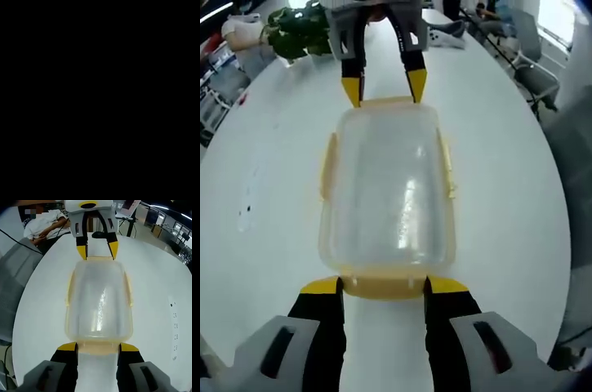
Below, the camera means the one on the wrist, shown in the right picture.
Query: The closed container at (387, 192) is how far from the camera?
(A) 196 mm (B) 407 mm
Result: (A) 196 mm
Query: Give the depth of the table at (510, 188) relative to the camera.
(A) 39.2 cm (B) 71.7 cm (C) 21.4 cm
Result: (C) 21.4 cm
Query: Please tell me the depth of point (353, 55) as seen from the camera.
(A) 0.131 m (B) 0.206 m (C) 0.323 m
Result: (A) 0.131 m
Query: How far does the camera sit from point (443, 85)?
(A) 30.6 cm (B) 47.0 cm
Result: (A) 30.6 cm
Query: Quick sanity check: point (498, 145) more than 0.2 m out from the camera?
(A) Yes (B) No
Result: (A) Yes
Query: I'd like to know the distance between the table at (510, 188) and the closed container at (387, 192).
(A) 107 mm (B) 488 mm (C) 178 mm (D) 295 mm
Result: (C) 178 mm
